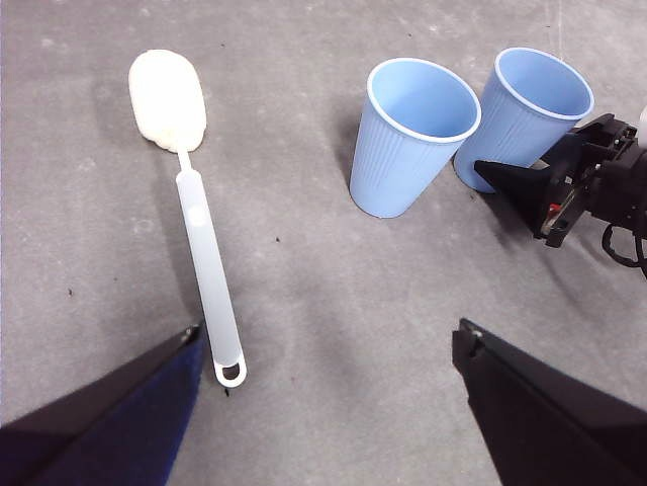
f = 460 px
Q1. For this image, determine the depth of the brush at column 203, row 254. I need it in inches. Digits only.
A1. 12.3

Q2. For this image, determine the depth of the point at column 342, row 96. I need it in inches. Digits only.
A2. 18.0

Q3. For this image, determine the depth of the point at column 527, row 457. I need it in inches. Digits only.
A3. 3.8

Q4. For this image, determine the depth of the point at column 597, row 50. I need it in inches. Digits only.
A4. 24.3

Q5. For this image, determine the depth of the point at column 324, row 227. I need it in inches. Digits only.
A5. 14.5

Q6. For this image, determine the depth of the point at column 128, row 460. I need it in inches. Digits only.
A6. 3.5

